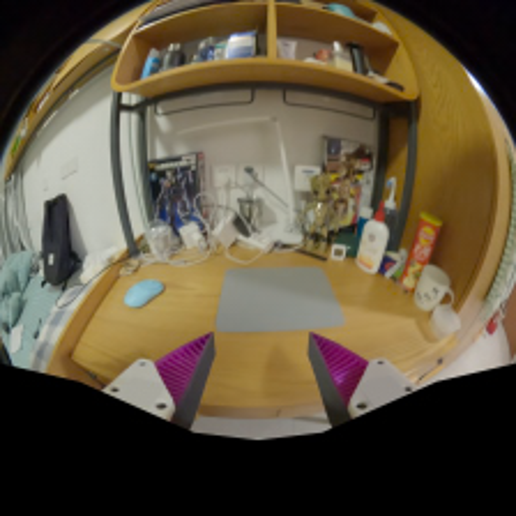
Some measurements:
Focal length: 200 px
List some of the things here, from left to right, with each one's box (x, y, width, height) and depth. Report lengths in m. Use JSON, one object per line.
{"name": "blue computer mouse", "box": [124, 279, 40, 30], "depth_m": 0.425}
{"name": "white power adapter", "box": [180, 221, 27, 28], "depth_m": 0.634}
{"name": "white power adapter", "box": [212, 214, 28, 35], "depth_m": 0.613}
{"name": "gray mouse pad", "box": [217, 267, 126, 65], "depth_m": 0.446}
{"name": "white power strip", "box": [237, 233, 37, 20], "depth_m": 0.618}
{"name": "gold figurine", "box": [304, 173, 30, 83], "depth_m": 0.617}
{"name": "small white square device", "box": [329, 244, 19, 16], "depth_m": 0.580}
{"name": "white glue bottle", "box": [355, 200, 34, 74], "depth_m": 0.467}
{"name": "blue bottle", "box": [357, 205, 16, 37], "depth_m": 0.612}

